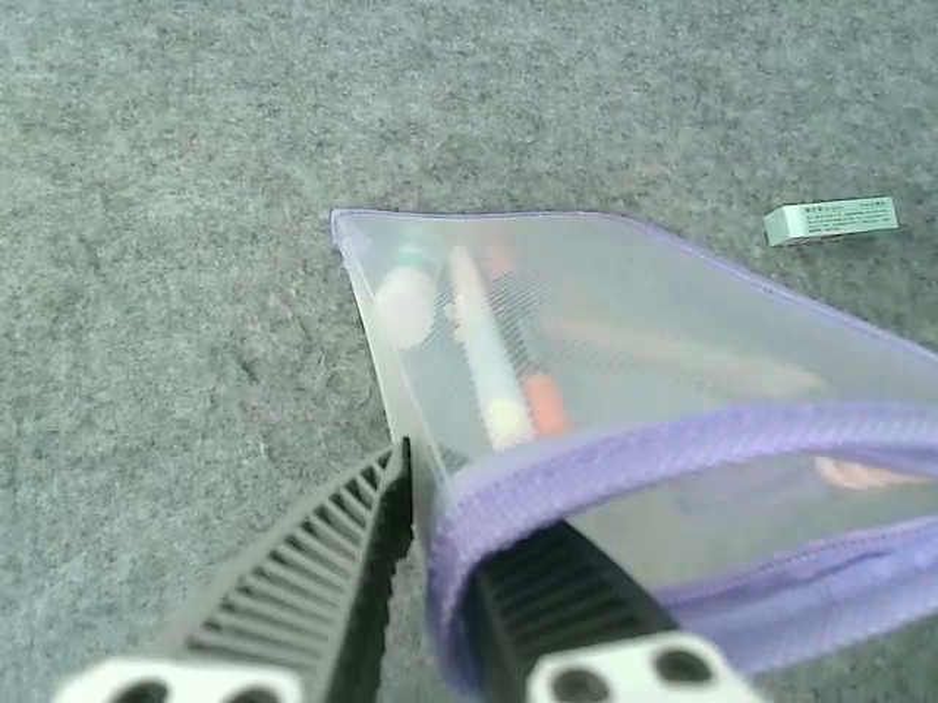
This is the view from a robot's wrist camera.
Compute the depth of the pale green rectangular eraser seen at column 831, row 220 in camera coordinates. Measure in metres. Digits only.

0.309

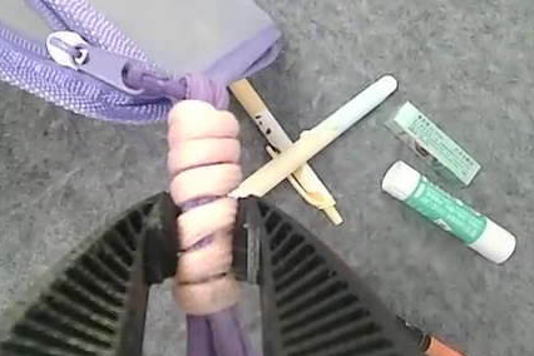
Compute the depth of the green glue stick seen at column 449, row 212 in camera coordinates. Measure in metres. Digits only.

0.322

